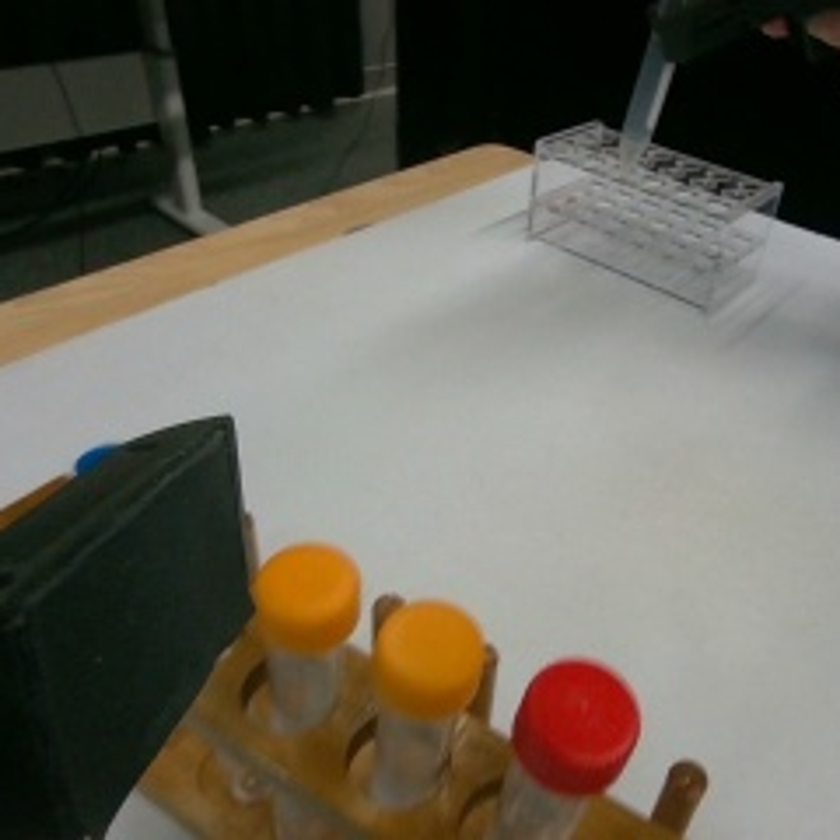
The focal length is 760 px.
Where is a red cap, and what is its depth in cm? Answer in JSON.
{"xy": [575, 736], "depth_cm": 12.6}
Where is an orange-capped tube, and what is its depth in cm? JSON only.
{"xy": [428, 638], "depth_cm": 14.5}
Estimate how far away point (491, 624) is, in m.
0.300
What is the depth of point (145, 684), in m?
0.069
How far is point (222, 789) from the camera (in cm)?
22.6
